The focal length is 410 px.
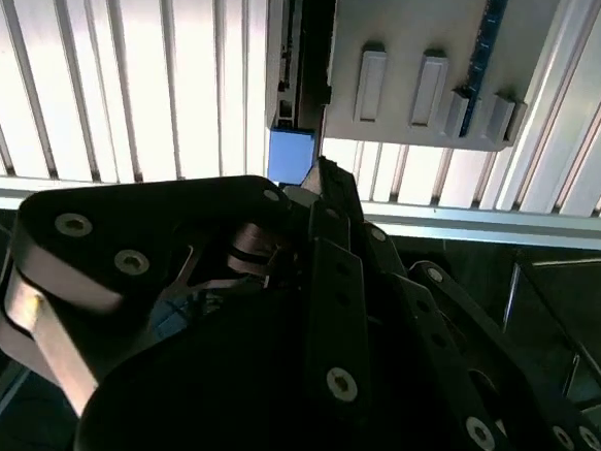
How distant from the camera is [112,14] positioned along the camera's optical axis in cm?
30.2

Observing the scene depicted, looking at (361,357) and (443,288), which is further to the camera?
(443,288)

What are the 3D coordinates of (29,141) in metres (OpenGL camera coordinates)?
(-0.242, 0.075, -0.359)

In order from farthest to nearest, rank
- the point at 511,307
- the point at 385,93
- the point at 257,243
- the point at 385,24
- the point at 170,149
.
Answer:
the point at 511,307 > the point at 170,149 > the point at 385,93 > the point at 385,24 > the point at 257,243

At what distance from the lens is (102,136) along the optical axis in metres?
0.36

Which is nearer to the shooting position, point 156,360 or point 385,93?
point 156,360

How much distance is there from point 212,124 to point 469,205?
24.8cm

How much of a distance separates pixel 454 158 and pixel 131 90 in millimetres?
282

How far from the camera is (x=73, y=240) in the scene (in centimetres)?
7.2

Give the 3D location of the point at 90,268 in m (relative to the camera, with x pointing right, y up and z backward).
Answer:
(-0.035, -0.007, -0.069)

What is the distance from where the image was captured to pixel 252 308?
82 millimetres

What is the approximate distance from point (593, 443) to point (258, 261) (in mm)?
84

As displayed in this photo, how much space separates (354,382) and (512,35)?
322mm

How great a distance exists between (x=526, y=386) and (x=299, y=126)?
13.8 centimetres

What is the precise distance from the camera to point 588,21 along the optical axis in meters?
0.30

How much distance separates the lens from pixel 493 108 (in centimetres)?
32.5

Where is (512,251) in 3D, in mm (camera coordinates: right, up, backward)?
(713, -86, -1363)

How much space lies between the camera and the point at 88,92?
1.097 feet

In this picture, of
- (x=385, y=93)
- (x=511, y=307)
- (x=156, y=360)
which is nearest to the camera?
(x=156, y=360)

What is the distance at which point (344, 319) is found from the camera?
7.8 centimetres

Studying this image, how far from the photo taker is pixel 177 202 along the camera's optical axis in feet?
0.31

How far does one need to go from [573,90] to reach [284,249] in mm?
331

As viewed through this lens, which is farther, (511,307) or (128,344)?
(511,307)
